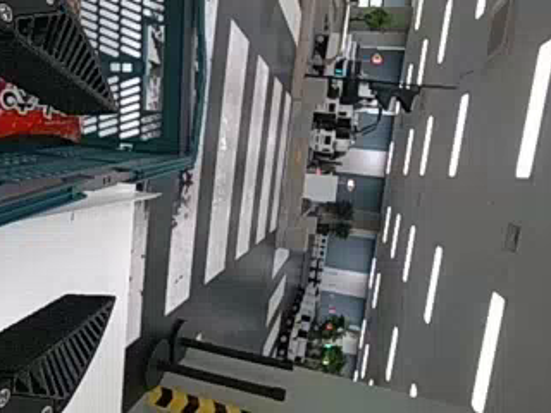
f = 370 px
Operator: What is the depth value of the spot at pixel [458, 148]? Measure in feet. Round it. Don't use digits.
Robot: Nineteen feet.
Operator: What depth does the camera see the spot at pixel [281, 30] at? Measure in feet. Round it. Don't use digits.
Robot: Sixteen feet.
Operator: Order the spot at pixel [214, 23] and the spot at pixel [219, 269] by distance to the camera: which is closest?
Robot: The spot at pixel [214, 23].
Operator: Along the viewing direction, how far away is the spot at pixel [453, 345]? Measure in feet. Round it. Don't use digits.
Robot: Sixteen feet.
